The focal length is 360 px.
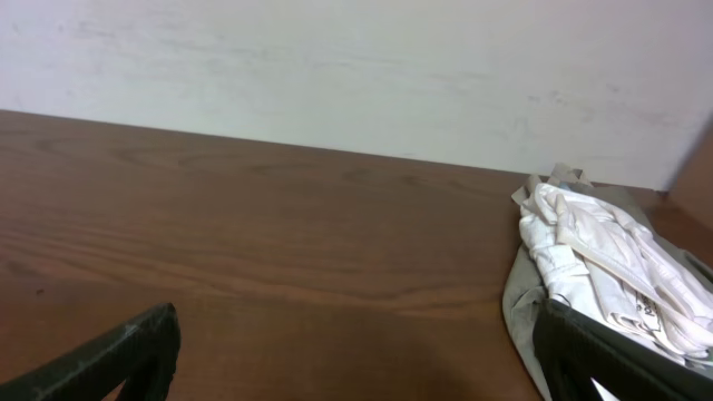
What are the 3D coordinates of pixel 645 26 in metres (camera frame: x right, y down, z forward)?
(0.420, -0.248, 0.515)

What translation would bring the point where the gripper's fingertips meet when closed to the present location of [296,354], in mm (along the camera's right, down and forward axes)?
(-43, 84, 179)

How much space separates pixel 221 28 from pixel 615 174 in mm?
696

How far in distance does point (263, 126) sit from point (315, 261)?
0.317 metres

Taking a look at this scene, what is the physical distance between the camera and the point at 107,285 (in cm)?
30.7

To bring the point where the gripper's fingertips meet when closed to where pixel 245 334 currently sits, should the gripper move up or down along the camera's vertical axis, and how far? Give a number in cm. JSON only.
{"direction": "down", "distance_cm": 7.2}

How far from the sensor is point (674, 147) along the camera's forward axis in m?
0.604

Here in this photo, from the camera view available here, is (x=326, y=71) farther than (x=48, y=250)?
Yes

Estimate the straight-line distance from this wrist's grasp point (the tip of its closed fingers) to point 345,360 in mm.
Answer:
200

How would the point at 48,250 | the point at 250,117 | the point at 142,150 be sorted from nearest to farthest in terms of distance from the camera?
the point at 48,250, the point at 142,150, the point at 250,117

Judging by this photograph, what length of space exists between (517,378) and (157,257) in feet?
1.090

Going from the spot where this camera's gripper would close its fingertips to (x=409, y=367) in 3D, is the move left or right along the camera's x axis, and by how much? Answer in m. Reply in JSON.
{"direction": "right", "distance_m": 0.043}

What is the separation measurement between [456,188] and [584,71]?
10.47 inches

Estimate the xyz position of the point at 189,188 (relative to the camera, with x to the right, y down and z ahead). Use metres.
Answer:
(-0.206, -0.013, 0.454)

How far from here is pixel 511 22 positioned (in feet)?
1.693

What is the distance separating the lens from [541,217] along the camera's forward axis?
440mm

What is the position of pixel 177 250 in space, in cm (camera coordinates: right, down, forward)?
(-17.4, 5.1, 35.6)

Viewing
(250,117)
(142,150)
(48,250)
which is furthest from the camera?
(250,117)

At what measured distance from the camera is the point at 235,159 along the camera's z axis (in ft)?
1.775

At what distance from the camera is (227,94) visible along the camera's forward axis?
57.5cm

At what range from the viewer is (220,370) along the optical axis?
0.255 meters

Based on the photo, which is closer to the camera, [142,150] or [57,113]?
[142,150]

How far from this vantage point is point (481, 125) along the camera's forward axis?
592 millimetres

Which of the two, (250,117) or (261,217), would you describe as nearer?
(261,217)

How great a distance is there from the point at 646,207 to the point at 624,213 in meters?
0.246

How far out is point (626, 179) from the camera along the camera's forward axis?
636 mm

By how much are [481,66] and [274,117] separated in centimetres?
33.4
